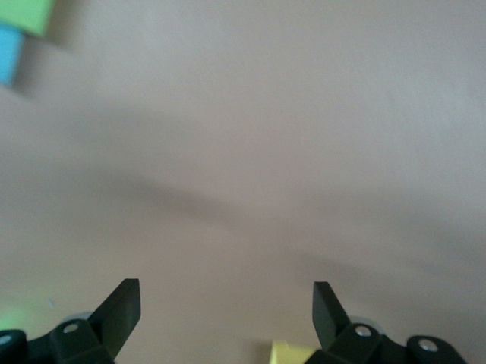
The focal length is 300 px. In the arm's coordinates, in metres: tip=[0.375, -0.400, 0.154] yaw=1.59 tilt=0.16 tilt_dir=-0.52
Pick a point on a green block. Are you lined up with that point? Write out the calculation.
Green block: at (27, 15)
Where the gripper would land: (248, 208)
Offset right in the picture ~ -0.209 m
Offset up in the picture ~ 0.198 m
Picture right, in the arm's axes = (cos(yaw), sin(yaw)) = (cos(1.59), sin(1.59)) = (-0.019, 1.000)
Picture up, in the arm's axes = (-sin(yaw), cos(yaw)) = (-1.000, -0.019)
Move = offset right * picture right + offset up * picture up = -0.209 * (-0.019, 1.000) + 0.198 * (-1.000, -0.019) = (-0.194, -0.213) m
Goal = tip + move = (0.375, -0.400) + (-0.194, -0.213) = (0.181, -0.613) m
Length of the move = sqrt((-0.194)**2 + (-0.213)**2) = 0.288 m
Lined up (within 0.02 m)? 0.288 >= 0.02, so no
